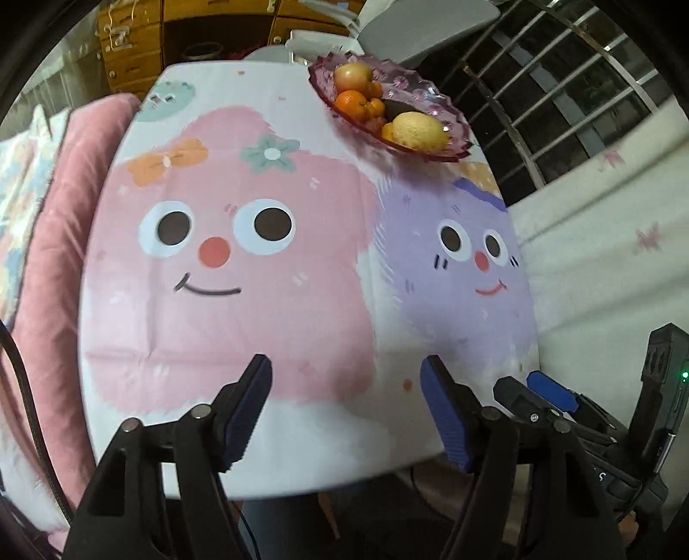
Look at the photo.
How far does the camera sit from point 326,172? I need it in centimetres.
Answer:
Its depth is about 31.1 centimetres.
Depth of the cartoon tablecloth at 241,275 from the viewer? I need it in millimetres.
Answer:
Approximately 248 millimetres.
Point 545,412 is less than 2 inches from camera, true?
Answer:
no
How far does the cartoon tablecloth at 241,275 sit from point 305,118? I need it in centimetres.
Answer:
25.3 centimetres or so.
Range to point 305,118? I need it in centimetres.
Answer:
Somewhere near 32.4 centimetres.
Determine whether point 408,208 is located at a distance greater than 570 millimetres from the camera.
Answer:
no
